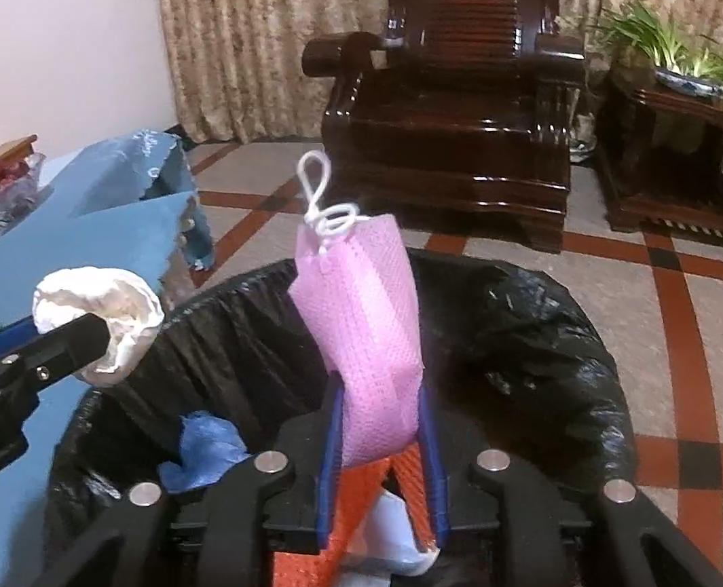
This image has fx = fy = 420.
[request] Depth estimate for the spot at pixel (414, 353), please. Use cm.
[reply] 11.9 centimetres
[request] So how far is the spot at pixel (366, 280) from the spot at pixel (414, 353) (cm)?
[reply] 2.5 centimetres
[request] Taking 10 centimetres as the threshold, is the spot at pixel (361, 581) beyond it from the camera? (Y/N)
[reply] Y
